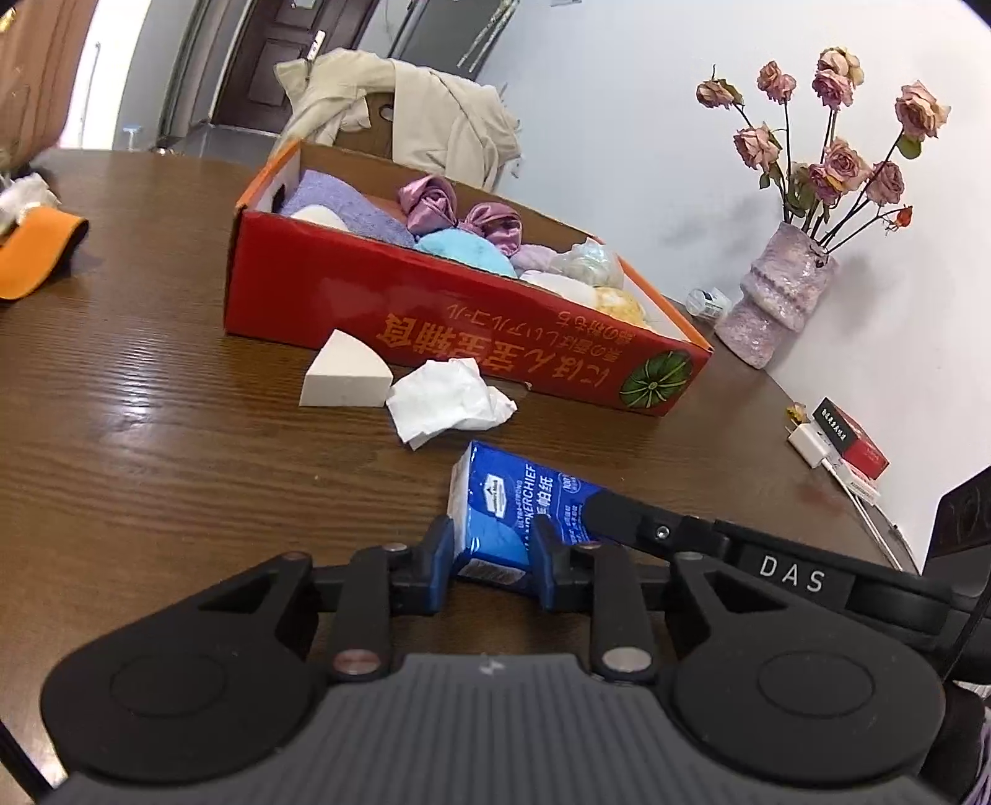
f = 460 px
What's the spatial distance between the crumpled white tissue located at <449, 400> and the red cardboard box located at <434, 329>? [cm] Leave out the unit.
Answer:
4.8
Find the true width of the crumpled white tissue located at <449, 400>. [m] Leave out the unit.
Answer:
0.051
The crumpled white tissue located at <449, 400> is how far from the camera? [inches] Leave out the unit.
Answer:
8.6
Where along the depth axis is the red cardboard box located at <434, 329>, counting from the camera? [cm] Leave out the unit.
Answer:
24.5
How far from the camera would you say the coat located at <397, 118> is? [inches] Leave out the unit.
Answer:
33.4
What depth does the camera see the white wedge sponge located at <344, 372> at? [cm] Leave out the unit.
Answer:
20.3
